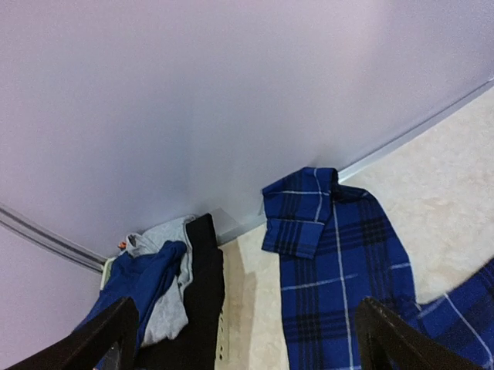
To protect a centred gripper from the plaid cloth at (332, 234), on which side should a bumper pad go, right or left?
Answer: Right.
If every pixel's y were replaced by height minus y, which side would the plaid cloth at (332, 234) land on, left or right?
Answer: Right.
